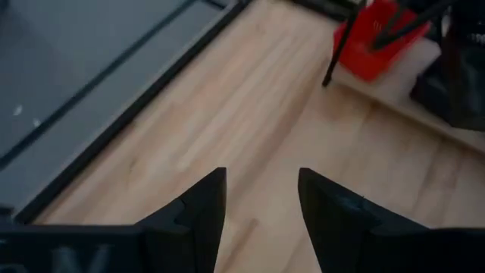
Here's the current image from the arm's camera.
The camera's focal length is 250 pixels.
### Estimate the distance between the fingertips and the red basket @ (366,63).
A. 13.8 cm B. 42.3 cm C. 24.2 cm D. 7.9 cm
B

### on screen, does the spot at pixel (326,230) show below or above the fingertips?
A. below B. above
A

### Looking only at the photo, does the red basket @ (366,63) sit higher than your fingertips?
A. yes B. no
A

